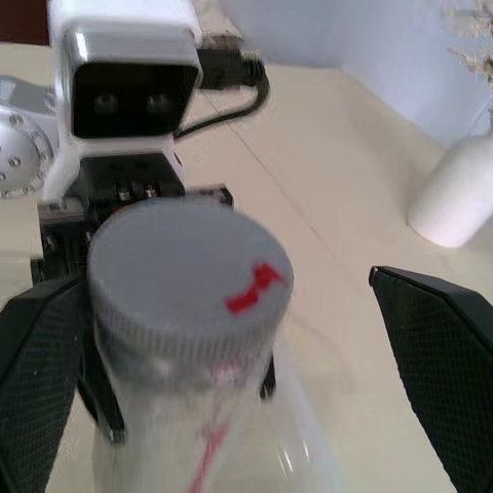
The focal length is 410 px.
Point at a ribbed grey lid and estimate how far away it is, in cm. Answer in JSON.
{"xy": [191, 281], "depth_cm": 8.6}
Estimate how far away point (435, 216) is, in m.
0.465
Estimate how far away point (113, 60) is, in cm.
11.3
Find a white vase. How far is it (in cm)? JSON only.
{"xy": [479, 174], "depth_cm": 42.7}
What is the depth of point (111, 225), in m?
0.098
